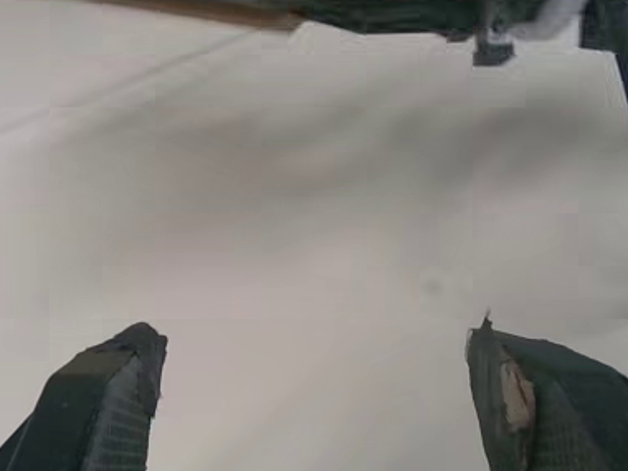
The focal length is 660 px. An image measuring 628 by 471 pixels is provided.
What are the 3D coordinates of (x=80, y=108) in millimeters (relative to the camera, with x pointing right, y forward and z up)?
(-127, 350, 69)

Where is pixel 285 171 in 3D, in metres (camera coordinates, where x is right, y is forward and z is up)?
(-0.014, 0.314, 0.030)

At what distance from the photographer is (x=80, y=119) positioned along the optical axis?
343mm

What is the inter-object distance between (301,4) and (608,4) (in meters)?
0.109

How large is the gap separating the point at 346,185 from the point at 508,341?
21.7 centimetres

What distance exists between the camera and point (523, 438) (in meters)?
0.082

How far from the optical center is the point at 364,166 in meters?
0.314

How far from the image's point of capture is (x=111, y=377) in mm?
75

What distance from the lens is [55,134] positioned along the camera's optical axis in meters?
0.331

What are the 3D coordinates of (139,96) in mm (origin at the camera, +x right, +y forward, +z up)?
(-97, 361, 77)

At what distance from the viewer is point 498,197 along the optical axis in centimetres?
29.9

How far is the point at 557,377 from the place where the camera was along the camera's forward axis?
0.077 m

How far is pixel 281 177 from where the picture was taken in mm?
310

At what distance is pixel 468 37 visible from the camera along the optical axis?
0.266m
